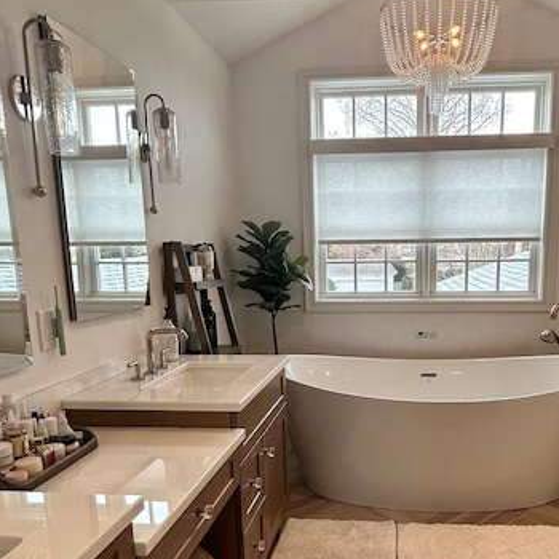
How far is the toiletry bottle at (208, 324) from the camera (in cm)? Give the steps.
Opposite edges: (202, 290), (215, 351)
True size ~ 34.1 cm
Apparent size = sqrt((215 - 202)**2 + (351 - 290)**2) = 62 px
Focal length ~ 550 px
Depth = focal length * true size / apparent size = 550 * 34.1 / 62 = 302.5 cm
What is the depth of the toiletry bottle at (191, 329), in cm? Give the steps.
Opposite edges: (188, 308), (200, 353)
True size ~ 24.4 cm
Apparent size = sqrt((200 - 188)**2 + (353 - 308)**2) = 47 px
Depth = focal length * true size / apparent size = 550 * 24.4 / 47 = 285.5 cm
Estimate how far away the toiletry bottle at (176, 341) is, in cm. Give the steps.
Opposite edges: (166, 307), (168, 363)
True size ~ 25.0 cm
Apparent size = sqrt((168 - 166)**2 + (363 - 307)**2) = 56 px
Depth = focal length * true size / apparent size = 550 * 25.0 / 56 = 245.5 cm
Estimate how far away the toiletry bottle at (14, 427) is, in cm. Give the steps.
Opposite edges: (6, 395), (17, 459)
True size ~ 16.6 cm
Apparent size = sqrt((17 - 6)**2 + (459 - 395)**2) = 65 px
Depth = focal length * true size / apparent size = 550 * 16.6 / 65 = 140.5 cm
